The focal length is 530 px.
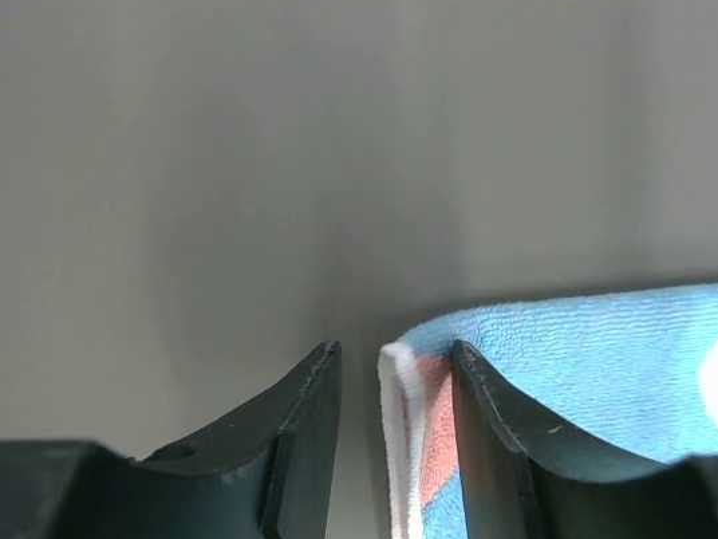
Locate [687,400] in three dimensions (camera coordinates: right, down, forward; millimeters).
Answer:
(110, 44, 166)

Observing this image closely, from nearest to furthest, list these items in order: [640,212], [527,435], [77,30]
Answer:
[527,435], [77,30], [640,212]

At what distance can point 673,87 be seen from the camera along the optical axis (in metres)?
0.163

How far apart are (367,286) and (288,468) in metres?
0.077

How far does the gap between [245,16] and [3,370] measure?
0.370 ft

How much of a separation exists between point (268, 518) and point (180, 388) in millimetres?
84

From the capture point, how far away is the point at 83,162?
140mm

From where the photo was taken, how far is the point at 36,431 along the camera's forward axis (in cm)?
14.1

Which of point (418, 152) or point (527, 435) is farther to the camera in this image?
point (418, 152)

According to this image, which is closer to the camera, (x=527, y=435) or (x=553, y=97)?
(x=527, y=435)

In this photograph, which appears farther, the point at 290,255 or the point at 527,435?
the point at 290,255

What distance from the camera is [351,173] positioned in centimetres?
15.0

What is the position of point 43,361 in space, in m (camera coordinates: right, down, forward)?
(-0.083, 0.024, 0.141)

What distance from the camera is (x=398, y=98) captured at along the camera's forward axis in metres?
0.151

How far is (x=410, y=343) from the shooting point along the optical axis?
15.0cm

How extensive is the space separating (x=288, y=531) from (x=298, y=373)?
0.133ft

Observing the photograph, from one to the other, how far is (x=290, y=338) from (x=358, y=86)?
7.4 cm

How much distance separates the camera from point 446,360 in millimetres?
151

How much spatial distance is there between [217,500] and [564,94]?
0.498 ft

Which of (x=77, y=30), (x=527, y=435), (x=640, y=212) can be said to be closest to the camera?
(x=527, y=435)

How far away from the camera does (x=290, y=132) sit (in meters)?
0.147

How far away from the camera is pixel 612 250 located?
163 millimetres

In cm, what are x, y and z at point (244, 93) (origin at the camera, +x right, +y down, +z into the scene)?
(-3.1, -4.8, 14.5)
